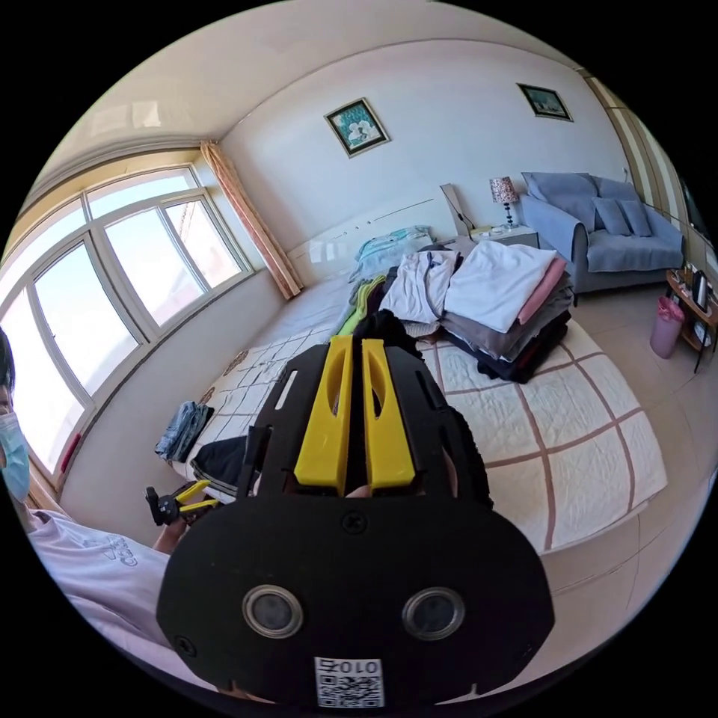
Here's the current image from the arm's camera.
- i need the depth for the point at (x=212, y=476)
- 0.604 meters
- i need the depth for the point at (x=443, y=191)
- 1.482 meters
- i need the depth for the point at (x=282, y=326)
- 1.624 meters
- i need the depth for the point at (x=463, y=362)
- 0.552 meters
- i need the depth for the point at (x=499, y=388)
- 0.432 meters
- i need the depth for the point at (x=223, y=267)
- 1.893 meters
